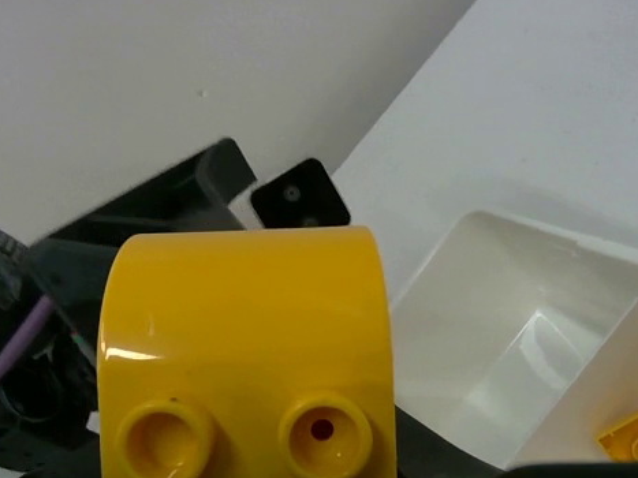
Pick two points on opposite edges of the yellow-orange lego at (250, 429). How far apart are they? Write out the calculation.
True size: about 3.8 cm
Edge pixels: (101, 434), (393, 425)
Size in the image = sqrt((393 - 101)^2 + (434 - 425)^2) = 292 px
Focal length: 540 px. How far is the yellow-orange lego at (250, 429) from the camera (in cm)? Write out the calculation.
Distance from the camera = focal length * true size / size in the image = 540 * 3.8 / 292 = 7.0 cm
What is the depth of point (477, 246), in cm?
31.4
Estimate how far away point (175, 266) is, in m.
0.078
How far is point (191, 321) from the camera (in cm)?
7.3
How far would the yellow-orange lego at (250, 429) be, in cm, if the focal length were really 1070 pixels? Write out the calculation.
Distance from the camera = focal length * true size / size in the image = 1070 * 3.8 / 292 = 13.9 cm
